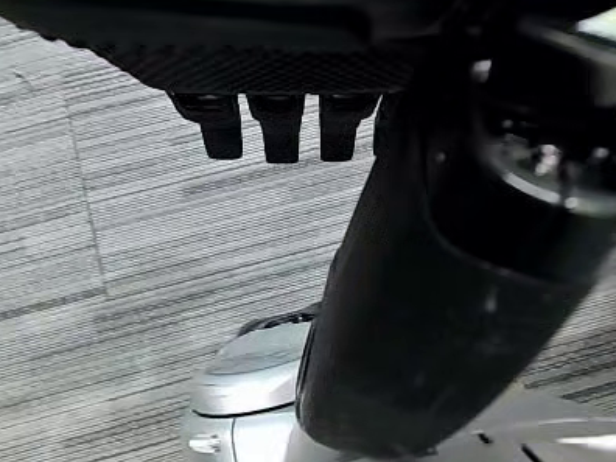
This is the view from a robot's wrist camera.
Is the surface at x=409, y=434 in front of the surface at x=218, y=207, as seen from the camera? True or false?
True
Who is nearer to the camera, the surface at x=190, y=189 or the surface at x=353, y=377? Tell me briefly.
It's the surface at x=353, y=377.
I'd like the distance from the camera to the surface at x=615, y=319. Report lengths in cm. Tell me briefly.
Around 58.7 cm.
